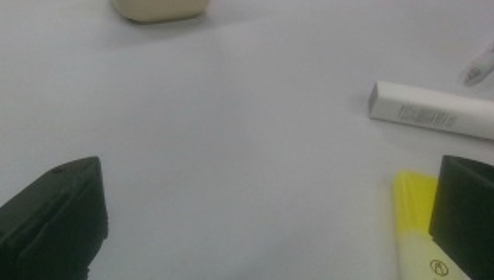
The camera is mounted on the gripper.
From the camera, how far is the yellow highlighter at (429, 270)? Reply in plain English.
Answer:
The distance between the lens and the yellow highlighter at (429, 270) is 15.5 cm.
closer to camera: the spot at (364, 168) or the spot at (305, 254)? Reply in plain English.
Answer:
Of the spot at (364, 168) and the spot at (305, 254), the shallower in depth is the spot at (305, 254).
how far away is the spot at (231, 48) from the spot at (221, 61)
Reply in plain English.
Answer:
Measured in 3D, the distance from the spot at (221, 61) to the spot at (231, 48) is 2.3 cm.
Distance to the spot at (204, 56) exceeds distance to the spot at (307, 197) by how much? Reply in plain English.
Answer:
The additional distance from the camera to the spot at (204, 56), beyond the spot at (307, 197), is 8.5 cm.
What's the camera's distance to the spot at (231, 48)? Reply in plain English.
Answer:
The spot at (231, 48) appears at a camera distance of 29.3 cm.
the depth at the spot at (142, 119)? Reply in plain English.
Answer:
From where the picture was taken, the spot at (142, 119) is about 22.1 cm away.
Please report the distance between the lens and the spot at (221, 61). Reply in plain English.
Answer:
The range from the camera to the spot at (221, 61) is 27.7 cm.
